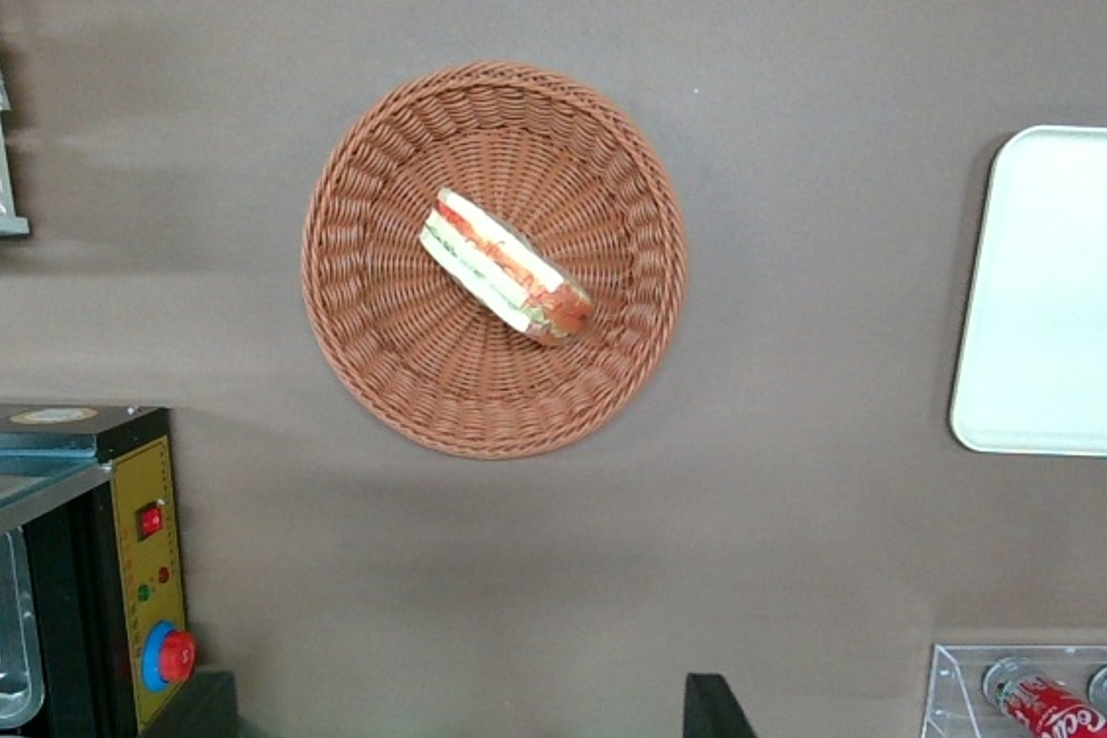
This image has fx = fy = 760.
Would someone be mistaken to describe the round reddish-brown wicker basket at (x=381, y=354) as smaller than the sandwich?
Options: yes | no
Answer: yes
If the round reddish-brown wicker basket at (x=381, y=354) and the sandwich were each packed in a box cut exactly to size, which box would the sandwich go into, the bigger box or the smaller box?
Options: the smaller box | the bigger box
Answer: the smaller box
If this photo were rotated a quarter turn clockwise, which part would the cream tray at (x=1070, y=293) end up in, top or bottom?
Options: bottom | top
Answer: bottom
